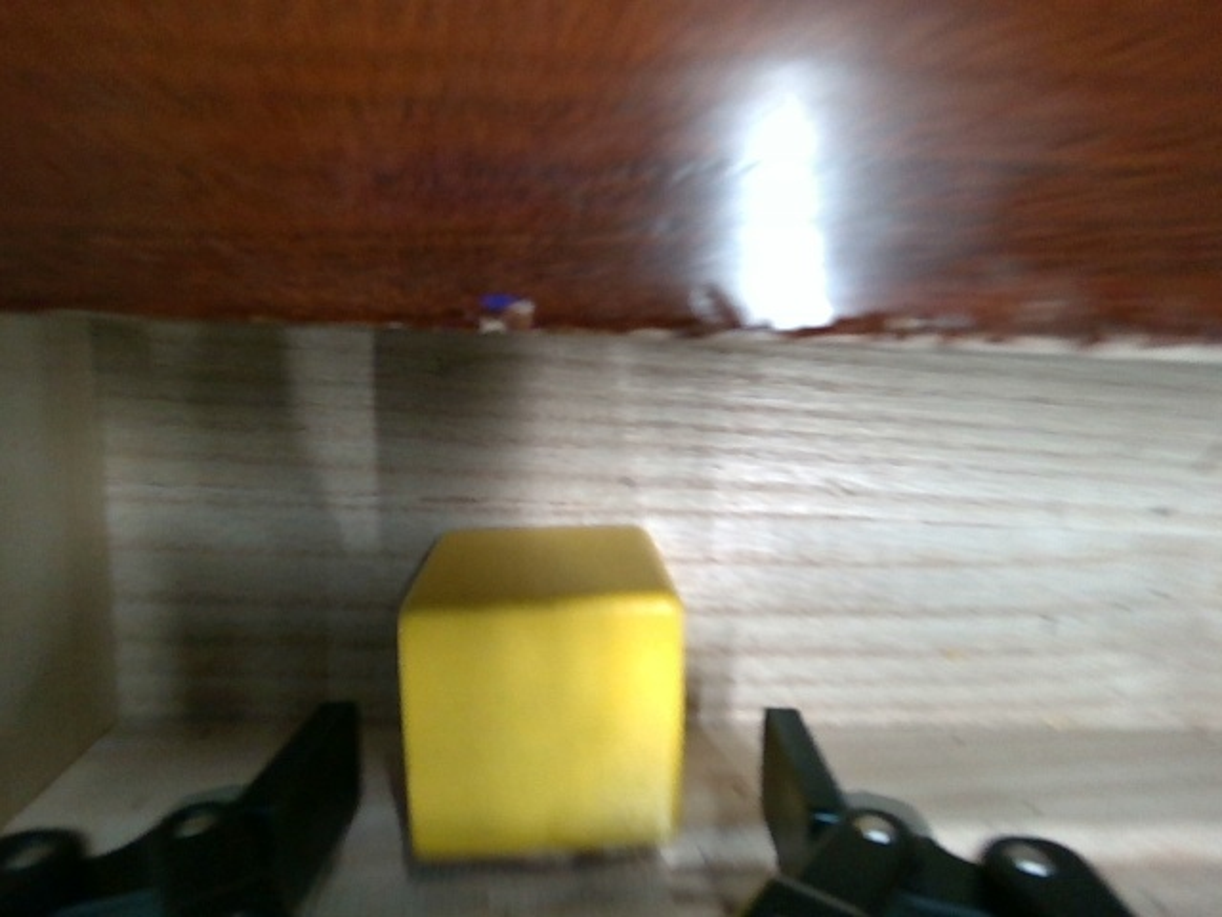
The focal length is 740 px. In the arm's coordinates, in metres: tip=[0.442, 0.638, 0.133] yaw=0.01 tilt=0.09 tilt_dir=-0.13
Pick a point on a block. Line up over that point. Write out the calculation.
Block: at (539, 688)
Where the gripper would land: (567, 730)
Gap right in the image ≈ -0.006 m
Gap up in the image ≈ 0.025 m
Image right, in the arm's axes = (cos(yaw), sin(yaw)) = (cos(0.01), sin(0.01)) = (1.000, 0.010)
Image up, in the arm's axes = (-sin(yaw), cos(yaw)) = (-0.010, 1.000)
Move = gap right · image right + gap up · image up = -0.006 · (1.000, 0.010) + 0.025 · (-0.010, 1.000) = (-0.006, 0.025) m
Goal = tip + move = (0.442, 0.638) + (-0.006, 0.025) = (0.436, 0.663) m
Distance to move = √((-0.006)² + 0.025²) = 0.026 m
Lined up before moving (within 0.02 m)? 0.026 ≥ 0.02, so no
